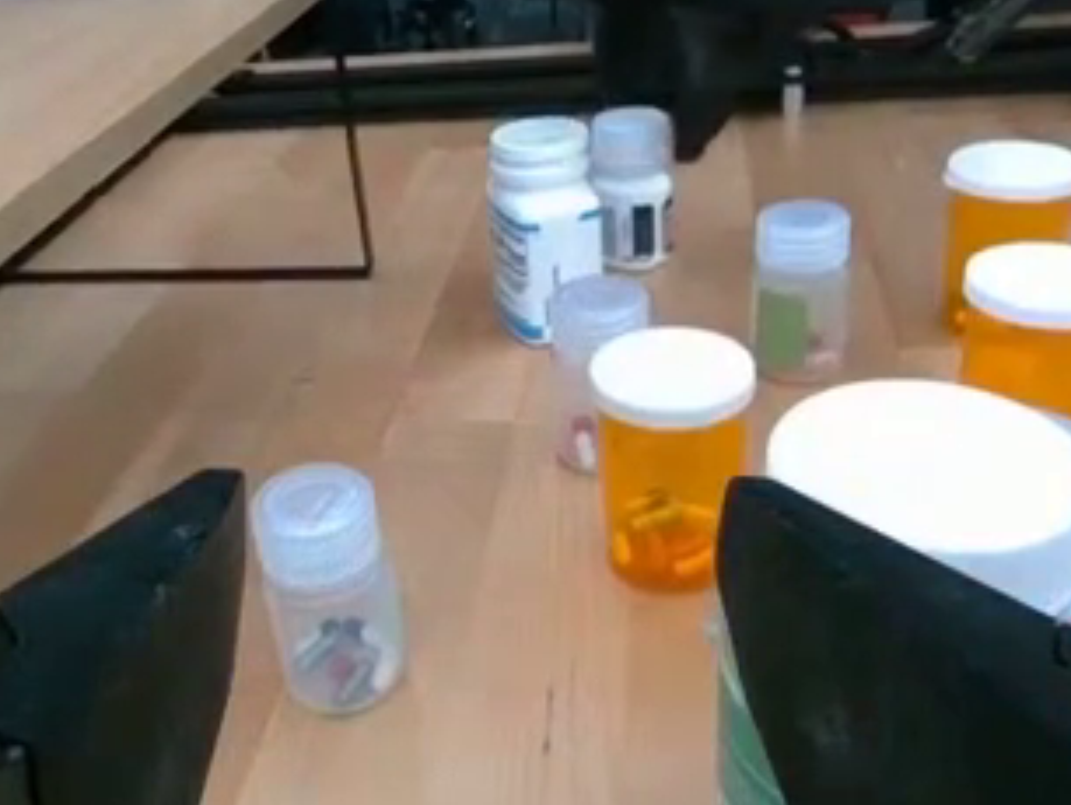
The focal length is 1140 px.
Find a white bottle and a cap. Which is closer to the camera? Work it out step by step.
White bottle: pixel (540, 159), depth ≈ 45.3 cm
Cap: pixel (953, 467), depth ≈ 18.4 cm
Depths: 18.4 < 45.3
Closer to the camera: cap
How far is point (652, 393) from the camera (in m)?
0.31
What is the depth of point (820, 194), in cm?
58.9
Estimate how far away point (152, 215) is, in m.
0.68
